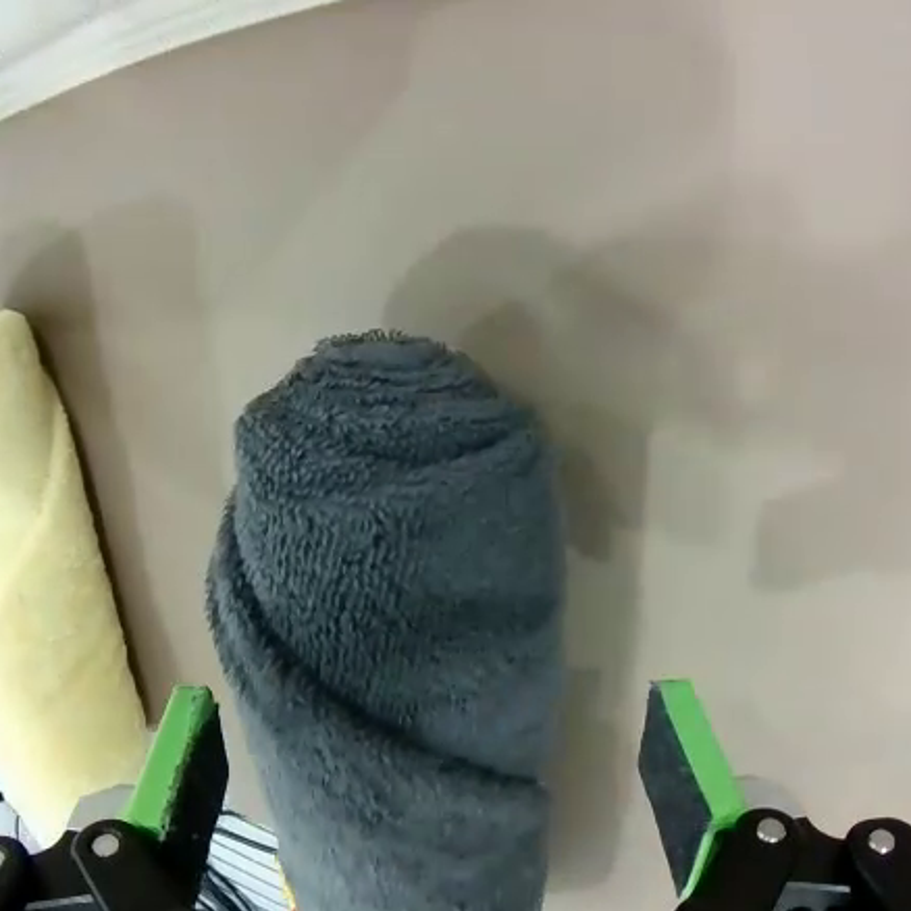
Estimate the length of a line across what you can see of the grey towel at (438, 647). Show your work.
Actual size: about 7.5 cm
Opposite edges: (217, 647), (560, 647)
Size in pixels = 560 - 217 = 343 px
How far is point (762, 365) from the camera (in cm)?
15.4
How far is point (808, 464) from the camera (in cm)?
15.7
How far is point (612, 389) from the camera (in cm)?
17.3
